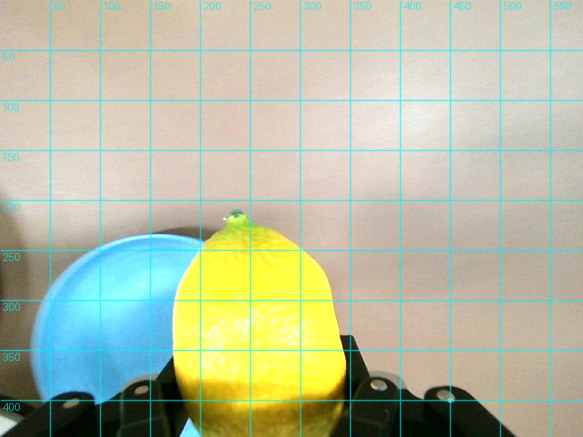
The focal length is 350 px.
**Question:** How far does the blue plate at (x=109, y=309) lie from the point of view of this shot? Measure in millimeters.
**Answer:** 280 millimetres

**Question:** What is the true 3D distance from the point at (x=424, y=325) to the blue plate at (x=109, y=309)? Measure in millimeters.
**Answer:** 262 millimetres

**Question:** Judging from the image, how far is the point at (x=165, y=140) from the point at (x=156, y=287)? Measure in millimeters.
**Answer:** 118 millimetres

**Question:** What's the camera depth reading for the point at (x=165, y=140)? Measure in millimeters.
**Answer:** 280 millimetres

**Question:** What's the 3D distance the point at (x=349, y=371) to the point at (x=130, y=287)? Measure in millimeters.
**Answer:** 217 millimetres

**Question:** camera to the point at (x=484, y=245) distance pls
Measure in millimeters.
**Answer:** 297 millimetres

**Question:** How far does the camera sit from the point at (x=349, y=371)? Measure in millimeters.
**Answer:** 123 millimetres

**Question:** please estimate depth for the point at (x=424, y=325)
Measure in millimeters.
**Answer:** 304 millimetres

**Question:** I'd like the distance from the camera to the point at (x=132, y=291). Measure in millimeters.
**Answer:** 281 millimetres

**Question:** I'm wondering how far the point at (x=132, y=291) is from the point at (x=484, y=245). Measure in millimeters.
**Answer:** 294 millimetres

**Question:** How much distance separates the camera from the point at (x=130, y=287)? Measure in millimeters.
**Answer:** 280 millimetres

